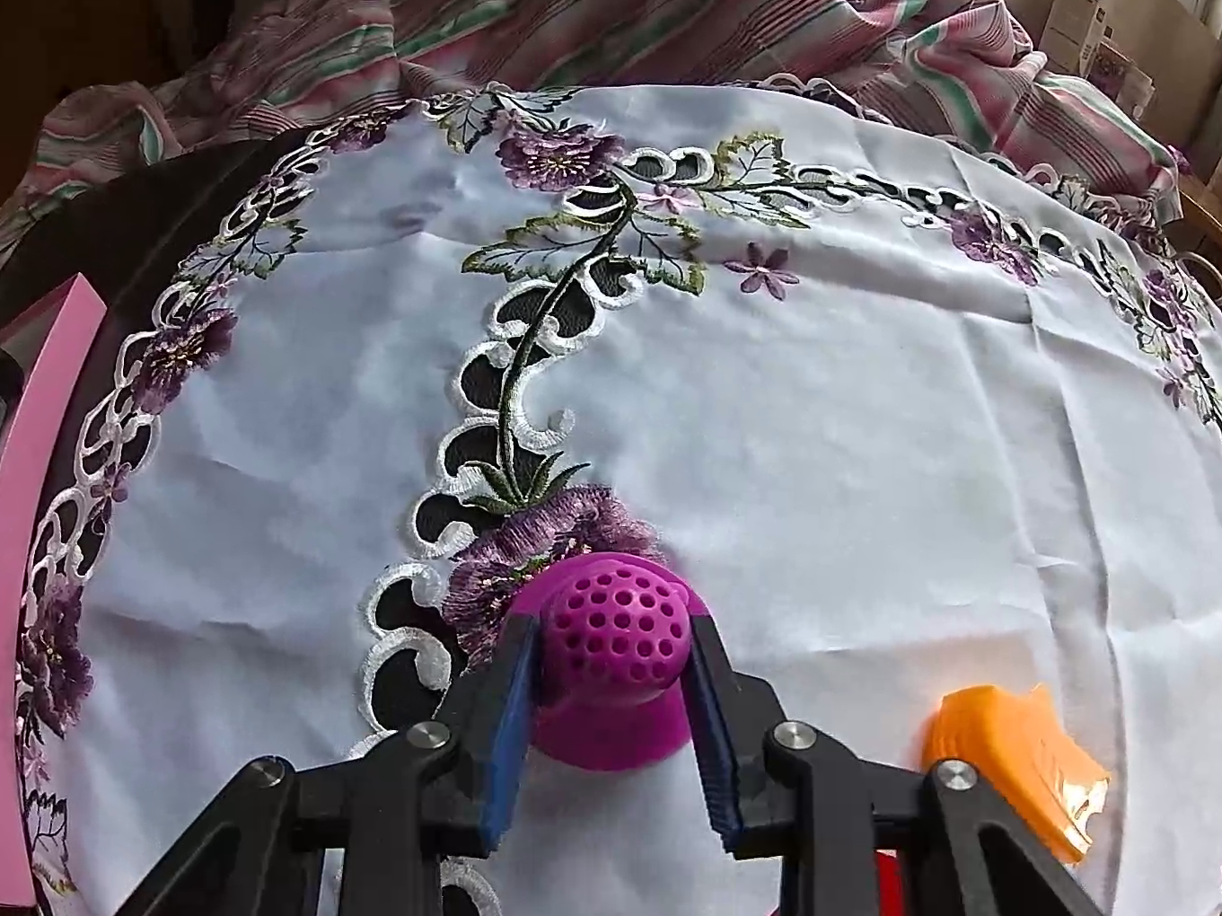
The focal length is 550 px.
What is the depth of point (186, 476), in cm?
15.5
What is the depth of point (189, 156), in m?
0.303
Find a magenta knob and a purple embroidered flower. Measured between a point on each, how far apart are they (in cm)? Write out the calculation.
Magenta knob: pixel (612, 638), depth ~ 10.0 cm
Purple embroidered flower: pixel (531, 539), depth ~ 15.0 cm
Offset across the image ~ 2.6 cm
Depth offset = 15.0 - 10.0 = 5.0 cm
Straight-line distance = sqrt(offset across the image**2 + depth offset**2) = sqrt(2.6**2 + 5.0**2) = 5.6 cm
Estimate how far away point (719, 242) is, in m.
0.204
